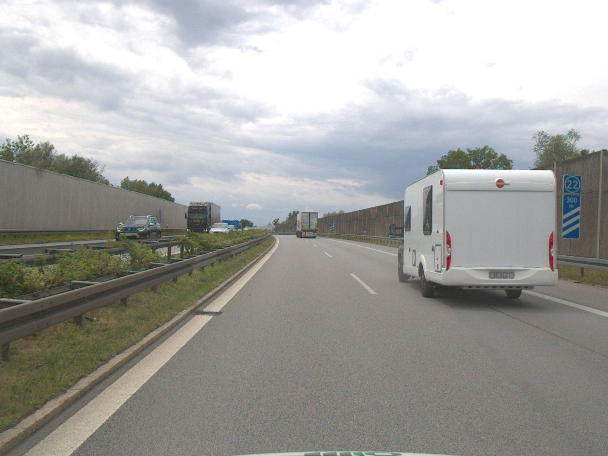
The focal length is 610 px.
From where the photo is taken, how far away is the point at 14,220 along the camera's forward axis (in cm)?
3785

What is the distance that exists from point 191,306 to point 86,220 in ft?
142

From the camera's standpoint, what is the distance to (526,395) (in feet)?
18.5

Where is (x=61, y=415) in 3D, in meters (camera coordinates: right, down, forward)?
(-1.94, 1.43, 4.96)

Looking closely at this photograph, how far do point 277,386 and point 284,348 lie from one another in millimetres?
1709

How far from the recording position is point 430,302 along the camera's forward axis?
41.1 ft

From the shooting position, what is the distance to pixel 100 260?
390 inches

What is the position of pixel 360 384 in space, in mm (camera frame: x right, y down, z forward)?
(552, 1453, 5966)

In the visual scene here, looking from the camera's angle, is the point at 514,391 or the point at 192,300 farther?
the point at 192,300

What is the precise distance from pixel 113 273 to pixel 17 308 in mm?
4601

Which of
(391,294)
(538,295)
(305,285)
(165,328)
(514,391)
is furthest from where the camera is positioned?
(305,285)

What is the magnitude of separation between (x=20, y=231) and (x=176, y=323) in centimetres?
2839

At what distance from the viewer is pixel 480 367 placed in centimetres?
676

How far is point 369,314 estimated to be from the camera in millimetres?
10814

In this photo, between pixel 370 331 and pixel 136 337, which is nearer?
pixel 136 337

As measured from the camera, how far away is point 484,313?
428 inches

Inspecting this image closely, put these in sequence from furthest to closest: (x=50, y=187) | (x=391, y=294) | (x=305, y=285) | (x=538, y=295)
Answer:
1. (x=50, y=187)
2. (x=305, y=285)
3. (x=391, y=294)
4. (x=538, y=295)

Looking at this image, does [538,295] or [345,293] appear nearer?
[538,295]

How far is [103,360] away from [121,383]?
59 centimetres

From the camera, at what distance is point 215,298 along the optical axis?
12947 mm

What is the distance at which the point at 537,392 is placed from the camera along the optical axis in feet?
18.6

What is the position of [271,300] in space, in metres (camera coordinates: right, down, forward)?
(-0.67, 1.43, 12.68)

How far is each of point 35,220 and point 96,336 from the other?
3691cm
